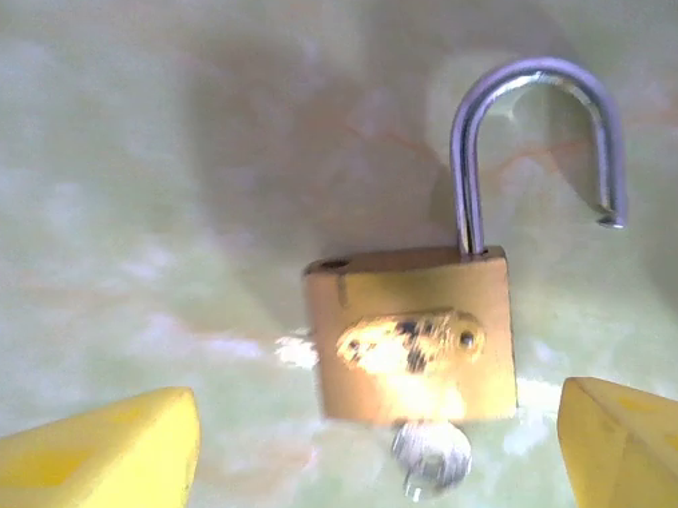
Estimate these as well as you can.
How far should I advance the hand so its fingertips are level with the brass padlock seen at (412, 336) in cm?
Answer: 2.5 cm.
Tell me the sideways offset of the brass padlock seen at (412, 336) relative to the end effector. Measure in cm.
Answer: Right: 0.8 cm.
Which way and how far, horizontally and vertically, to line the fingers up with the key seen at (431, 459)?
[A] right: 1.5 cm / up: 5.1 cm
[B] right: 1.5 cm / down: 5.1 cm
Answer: [B] right: 1.5 cm / down: 5.1 cm
